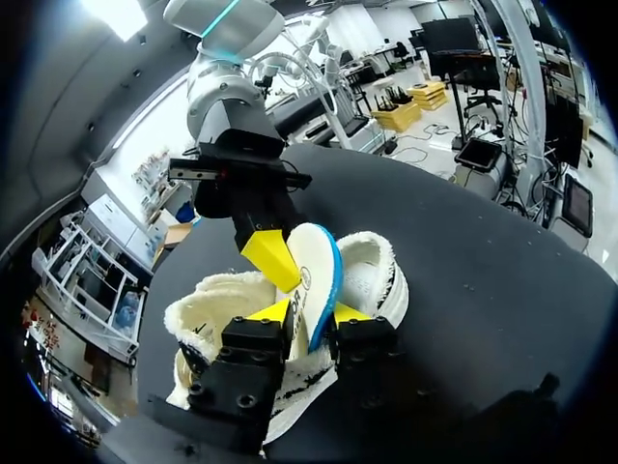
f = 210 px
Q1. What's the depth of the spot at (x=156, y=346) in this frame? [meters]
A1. approx. 0.269 m

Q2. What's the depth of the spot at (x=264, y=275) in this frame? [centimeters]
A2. approx. 12.5 cm

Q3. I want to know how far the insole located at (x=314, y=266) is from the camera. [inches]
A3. approx. 4.3 in

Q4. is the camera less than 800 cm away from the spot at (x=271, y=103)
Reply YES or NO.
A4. YES

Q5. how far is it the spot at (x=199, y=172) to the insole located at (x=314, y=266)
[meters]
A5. approx. 0.102 m

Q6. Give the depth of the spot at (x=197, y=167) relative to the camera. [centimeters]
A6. approx. 12.5 cm

